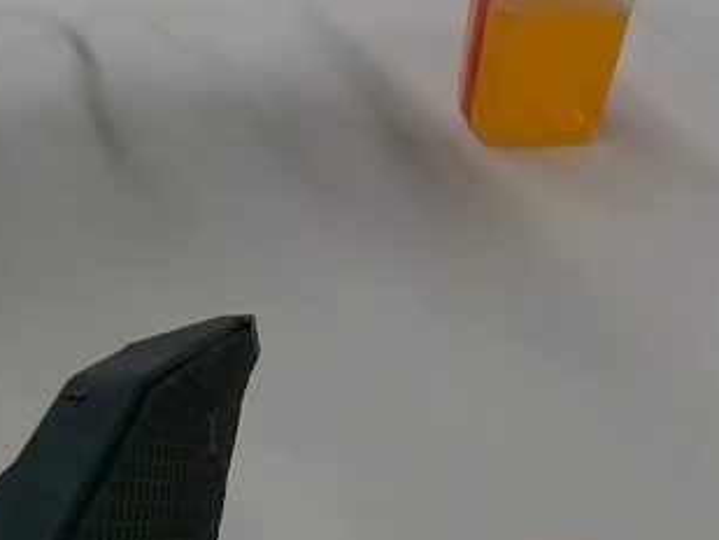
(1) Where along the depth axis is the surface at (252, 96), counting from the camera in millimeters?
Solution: Looking through the camera, the surface at (252, 96) is about 370 mm away.
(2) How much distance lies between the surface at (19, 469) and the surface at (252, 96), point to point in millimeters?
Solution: The estimated distance from the surface at (252, 96) to the surface at (19, 469) is 312 mm.
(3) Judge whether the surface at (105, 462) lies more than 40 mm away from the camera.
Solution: Yes.
